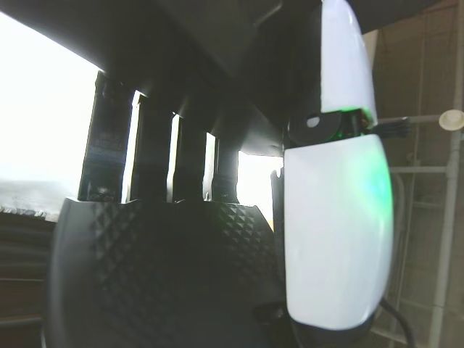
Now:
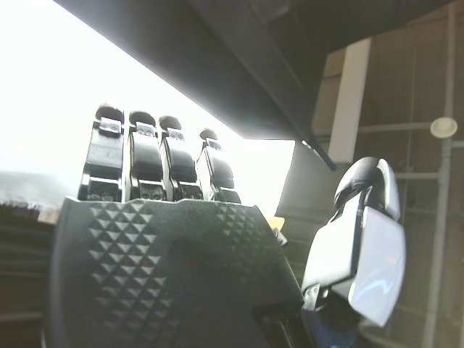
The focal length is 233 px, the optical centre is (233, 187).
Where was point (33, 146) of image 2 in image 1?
[37, 154]
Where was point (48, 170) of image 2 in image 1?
[53, 176]
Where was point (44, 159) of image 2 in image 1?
[49, 166]
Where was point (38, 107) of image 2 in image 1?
[41, 114]
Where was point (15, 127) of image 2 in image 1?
[19, 136]
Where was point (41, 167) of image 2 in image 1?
[46, 174]
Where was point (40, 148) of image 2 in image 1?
[44, 156]
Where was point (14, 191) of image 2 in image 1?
[20, 199]
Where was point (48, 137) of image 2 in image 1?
[52, 144]
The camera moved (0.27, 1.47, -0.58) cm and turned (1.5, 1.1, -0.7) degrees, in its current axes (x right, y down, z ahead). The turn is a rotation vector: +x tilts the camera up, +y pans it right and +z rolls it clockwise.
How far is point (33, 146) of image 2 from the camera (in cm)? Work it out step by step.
Match in image 1: (37, 154)
Lens distortion: too large to triangulate
Depth by eye ~ 29.1 cm
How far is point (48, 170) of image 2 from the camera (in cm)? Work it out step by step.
Match in image 1: (53, 176)
Lens distortion: too large to triangulate
Depth by eye ~ 30.8 cm
